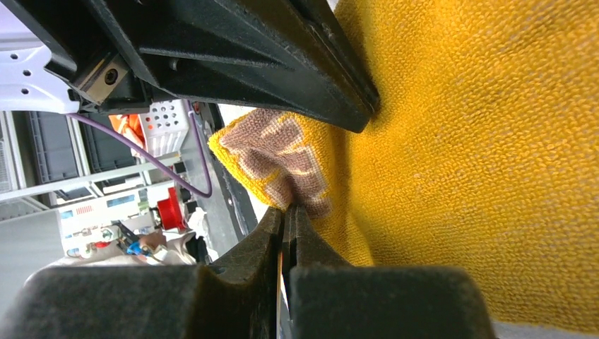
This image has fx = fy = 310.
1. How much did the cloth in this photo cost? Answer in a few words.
The photo can't show that.
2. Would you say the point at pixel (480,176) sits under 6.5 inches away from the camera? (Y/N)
Y.
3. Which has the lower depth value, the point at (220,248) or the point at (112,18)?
point at (112,18)
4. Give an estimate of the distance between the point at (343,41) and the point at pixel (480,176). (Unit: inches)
2.2
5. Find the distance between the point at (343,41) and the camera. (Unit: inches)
3.8
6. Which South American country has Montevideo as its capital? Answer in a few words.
Uruguay
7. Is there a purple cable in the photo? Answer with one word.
Yes
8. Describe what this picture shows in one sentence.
A close-up from a gripper's camera shows black gripper fingers at a yellow cloth with a brownish-pink patterned part, with a cluttered room in the background.
